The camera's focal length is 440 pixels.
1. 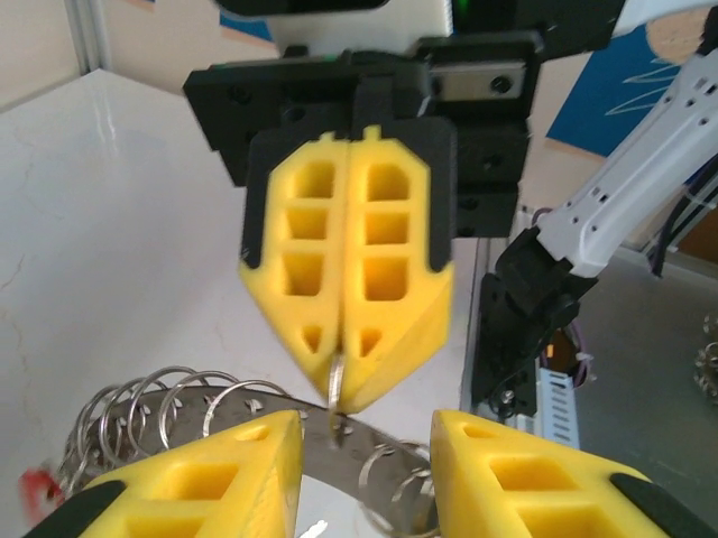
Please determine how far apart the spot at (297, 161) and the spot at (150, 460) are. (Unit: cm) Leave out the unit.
7.2
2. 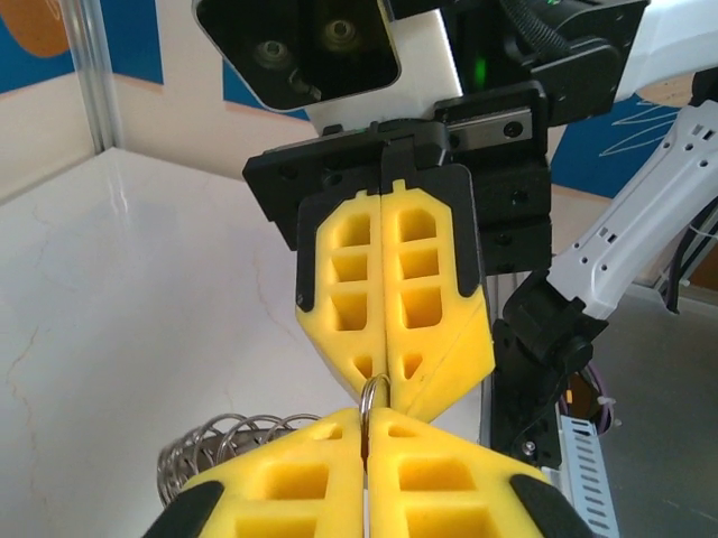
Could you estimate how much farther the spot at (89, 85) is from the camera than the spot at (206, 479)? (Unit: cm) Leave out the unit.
69.5
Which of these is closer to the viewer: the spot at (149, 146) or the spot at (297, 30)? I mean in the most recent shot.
spot at (297, 30)
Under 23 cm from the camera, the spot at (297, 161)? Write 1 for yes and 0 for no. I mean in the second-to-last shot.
1
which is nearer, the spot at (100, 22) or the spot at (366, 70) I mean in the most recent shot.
spot at (366, 70)
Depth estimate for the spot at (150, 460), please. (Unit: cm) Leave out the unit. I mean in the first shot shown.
7.2
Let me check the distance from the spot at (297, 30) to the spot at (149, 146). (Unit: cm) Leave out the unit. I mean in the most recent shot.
83.9
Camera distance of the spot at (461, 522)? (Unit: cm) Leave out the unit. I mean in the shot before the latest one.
6.9
